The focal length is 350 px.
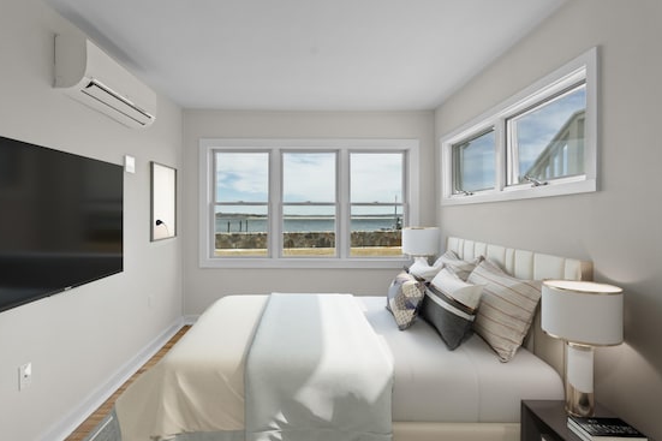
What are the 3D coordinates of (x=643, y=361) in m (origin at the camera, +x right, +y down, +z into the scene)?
(1.46, 0.66, 1.76)

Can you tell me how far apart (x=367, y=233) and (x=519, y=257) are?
2190mm

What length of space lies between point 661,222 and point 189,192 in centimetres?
418

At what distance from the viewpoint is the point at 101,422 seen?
2.30 meters

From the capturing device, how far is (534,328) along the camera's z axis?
2308 millimetres

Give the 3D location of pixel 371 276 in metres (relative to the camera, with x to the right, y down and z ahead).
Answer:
(0.50, 0.70, 4.45)

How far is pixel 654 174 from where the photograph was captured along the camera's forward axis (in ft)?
5.61

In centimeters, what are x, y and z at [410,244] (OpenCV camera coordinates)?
(84, 26, 385)

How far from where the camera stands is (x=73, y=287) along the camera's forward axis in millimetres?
2127

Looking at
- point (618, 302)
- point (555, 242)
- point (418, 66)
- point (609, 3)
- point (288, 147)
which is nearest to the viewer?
point (618, 302)

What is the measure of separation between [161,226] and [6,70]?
2093mm

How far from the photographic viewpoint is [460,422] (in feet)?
6.38

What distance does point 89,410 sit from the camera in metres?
2.42

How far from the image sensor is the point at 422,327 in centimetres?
253

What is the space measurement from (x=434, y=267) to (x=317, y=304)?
3.57 ft

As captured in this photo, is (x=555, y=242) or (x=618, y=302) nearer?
(x=618, y=302)

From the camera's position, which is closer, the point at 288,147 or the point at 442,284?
the point at 442,284

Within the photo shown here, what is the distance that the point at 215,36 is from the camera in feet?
8.15

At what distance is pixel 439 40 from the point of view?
8.65 feet

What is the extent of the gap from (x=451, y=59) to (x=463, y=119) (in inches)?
32.3

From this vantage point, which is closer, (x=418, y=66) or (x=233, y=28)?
(x=233, y=28)

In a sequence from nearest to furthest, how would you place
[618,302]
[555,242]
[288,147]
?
[618,302], [555,242], [288,147]

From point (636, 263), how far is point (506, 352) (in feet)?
2.53
